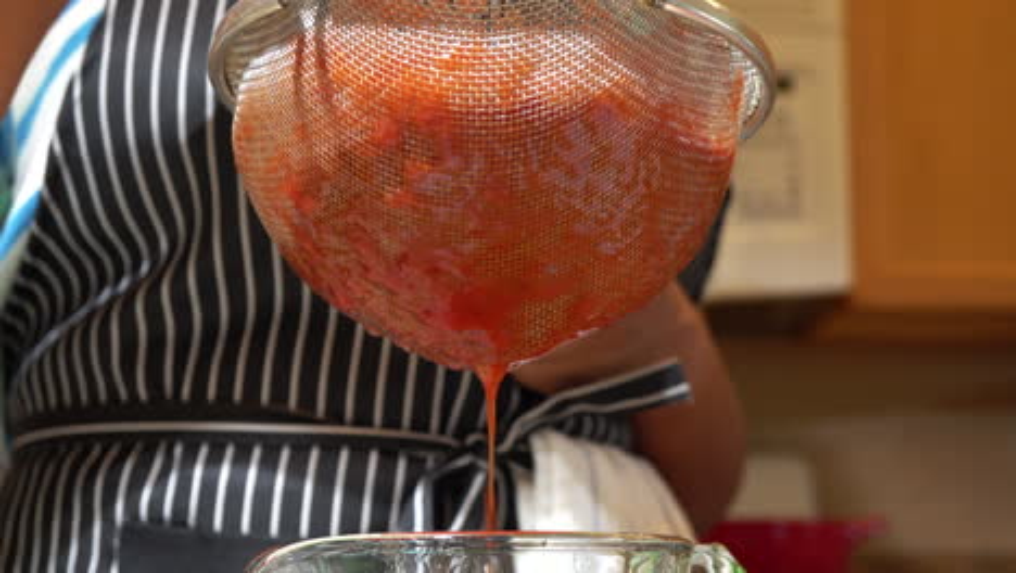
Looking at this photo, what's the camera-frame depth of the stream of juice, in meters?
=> 0.724 m.
